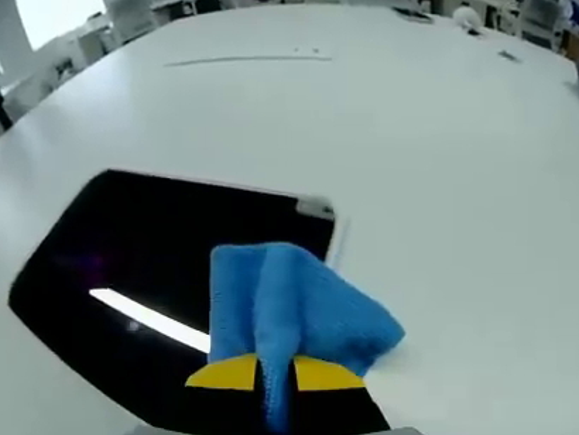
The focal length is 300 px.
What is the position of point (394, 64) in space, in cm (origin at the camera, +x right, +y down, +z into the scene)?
(15.3, -21.6, 36.6)

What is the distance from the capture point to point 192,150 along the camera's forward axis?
0.26m

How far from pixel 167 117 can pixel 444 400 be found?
359 millimetres

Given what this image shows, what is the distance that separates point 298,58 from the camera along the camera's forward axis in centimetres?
39.8

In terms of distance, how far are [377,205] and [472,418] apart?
14.3 centimetres

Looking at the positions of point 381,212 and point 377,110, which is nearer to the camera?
point 381,212

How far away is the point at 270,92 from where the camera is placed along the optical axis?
1.056ft

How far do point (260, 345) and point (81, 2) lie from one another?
589.2cm

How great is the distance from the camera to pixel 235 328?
0.12 m

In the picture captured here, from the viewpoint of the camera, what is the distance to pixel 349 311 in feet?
0.38

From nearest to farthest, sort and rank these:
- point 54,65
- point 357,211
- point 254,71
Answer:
point 357,211 < point 254,71 < point 54,65

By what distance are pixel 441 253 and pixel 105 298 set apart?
8.14 inches

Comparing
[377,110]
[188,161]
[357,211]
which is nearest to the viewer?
[357,211]

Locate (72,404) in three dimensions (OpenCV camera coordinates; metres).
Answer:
(-0.121, 0.108, 0.111)

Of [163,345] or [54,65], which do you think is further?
[54,65]

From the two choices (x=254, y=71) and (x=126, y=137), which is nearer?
(x=126, y=137)

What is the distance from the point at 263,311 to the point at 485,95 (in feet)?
1.24

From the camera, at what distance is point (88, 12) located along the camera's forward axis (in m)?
3.31

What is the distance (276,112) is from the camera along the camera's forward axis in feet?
0.94

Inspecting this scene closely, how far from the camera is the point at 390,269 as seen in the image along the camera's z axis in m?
0.16

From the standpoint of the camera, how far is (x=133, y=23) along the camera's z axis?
2596mm

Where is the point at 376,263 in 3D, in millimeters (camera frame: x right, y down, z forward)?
(50, 26, 164)

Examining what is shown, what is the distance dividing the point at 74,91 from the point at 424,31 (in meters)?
0.81
